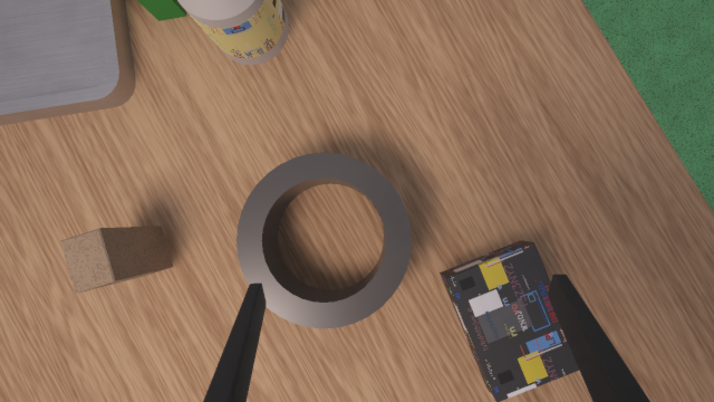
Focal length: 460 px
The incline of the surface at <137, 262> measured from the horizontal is 90°.
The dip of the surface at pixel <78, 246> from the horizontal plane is 0°.
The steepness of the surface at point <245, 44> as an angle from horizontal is 90°.
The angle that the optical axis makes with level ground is 87°.
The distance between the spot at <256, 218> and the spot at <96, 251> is 89 mm.
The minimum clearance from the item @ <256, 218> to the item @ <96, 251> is 61 mm.
